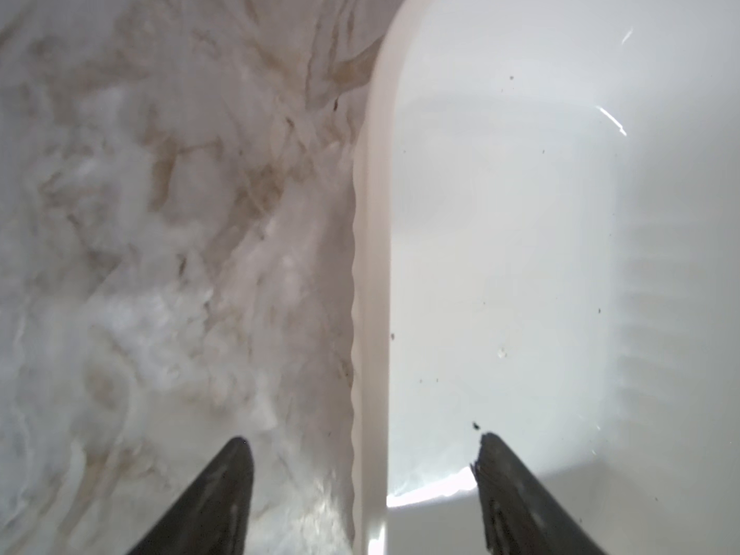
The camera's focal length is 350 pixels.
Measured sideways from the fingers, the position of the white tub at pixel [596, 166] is 4.4 inches right.
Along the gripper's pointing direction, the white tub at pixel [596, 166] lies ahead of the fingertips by 4.1 inches.
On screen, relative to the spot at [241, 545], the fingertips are higher.
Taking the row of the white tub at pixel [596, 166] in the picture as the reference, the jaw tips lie below it.
